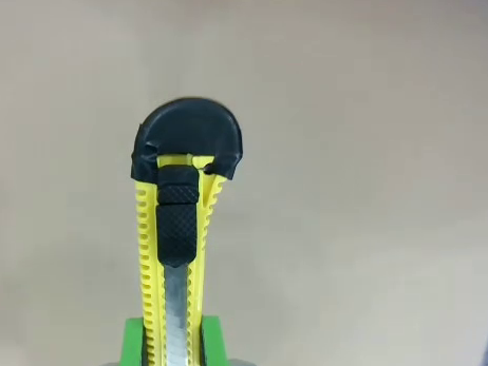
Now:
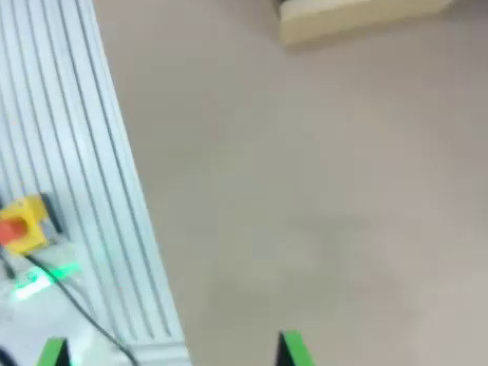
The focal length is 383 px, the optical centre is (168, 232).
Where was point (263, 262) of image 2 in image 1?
[45, 211]
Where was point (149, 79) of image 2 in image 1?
out of view
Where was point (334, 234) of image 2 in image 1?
hidden
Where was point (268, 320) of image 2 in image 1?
[47, 285]
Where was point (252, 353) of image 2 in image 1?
[28, 325]
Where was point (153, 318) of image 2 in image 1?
out of view
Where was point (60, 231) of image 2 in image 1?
out of view
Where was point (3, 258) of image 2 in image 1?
out of view
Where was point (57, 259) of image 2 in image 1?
out of view
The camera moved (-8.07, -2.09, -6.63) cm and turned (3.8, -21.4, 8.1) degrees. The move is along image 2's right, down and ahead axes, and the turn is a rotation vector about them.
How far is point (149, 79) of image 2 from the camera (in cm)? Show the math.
Same point in image 1: out of view, so can't triangulate
Depth ≈ 37.5 cm
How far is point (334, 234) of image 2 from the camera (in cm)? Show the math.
Same point in image 1: hidden, so can't triangulate
Depth ≈ 35.4 cm
